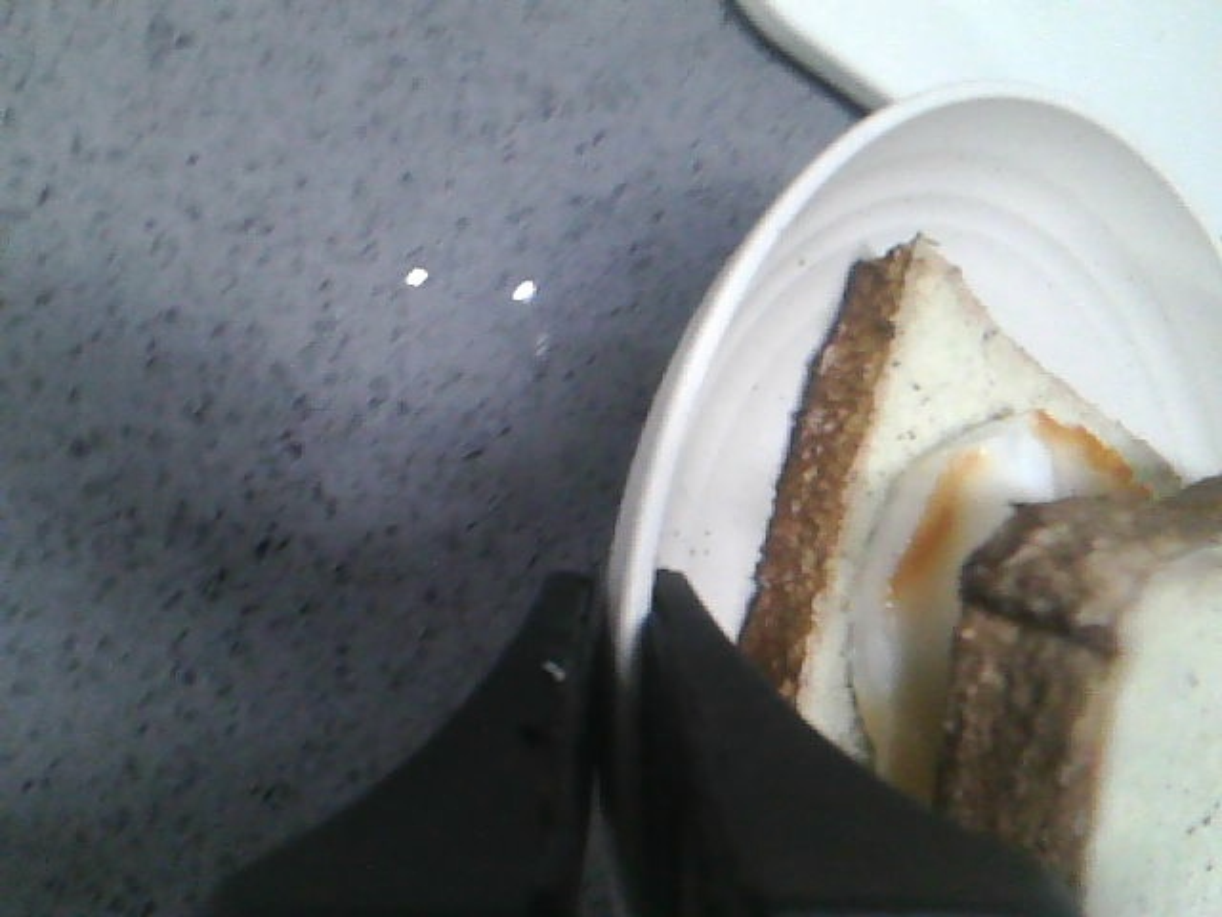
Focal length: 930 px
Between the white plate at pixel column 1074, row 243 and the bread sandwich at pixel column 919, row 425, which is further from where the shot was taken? The white plate.
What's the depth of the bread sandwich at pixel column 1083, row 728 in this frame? 136mm.
